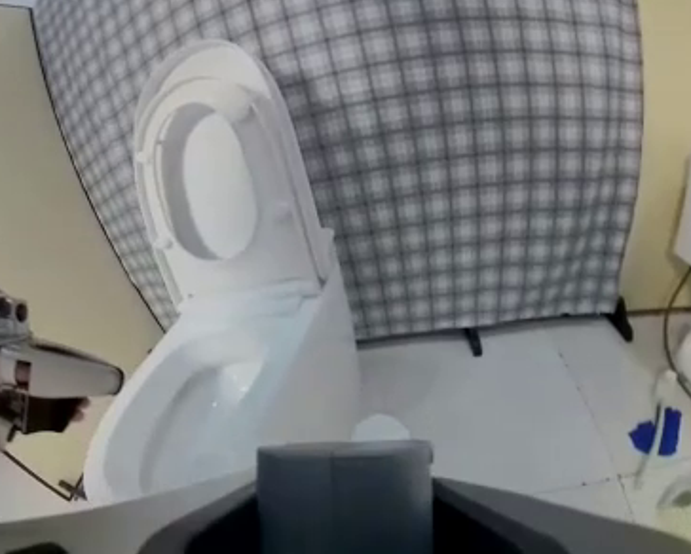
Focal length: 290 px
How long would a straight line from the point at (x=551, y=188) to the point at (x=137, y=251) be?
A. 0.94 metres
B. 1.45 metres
B
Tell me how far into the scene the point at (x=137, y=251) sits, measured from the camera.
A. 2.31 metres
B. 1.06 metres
B
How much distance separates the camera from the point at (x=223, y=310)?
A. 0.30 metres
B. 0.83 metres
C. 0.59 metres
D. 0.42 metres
C
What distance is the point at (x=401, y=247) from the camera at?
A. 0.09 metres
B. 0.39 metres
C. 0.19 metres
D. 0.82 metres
D
